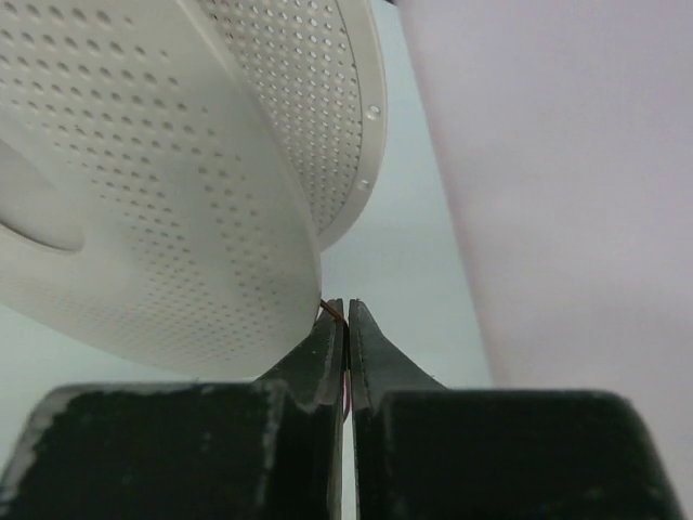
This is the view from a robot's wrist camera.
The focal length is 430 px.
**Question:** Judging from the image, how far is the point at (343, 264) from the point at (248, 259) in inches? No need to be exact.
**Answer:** 15

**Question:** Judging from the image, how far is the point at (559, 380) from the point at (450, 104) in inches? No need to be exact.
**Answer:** 17

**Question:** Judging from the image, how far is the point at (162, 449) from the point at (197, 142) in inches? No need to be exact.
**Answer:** 3

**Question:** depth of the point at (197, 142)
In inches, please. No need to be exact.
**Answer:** 4

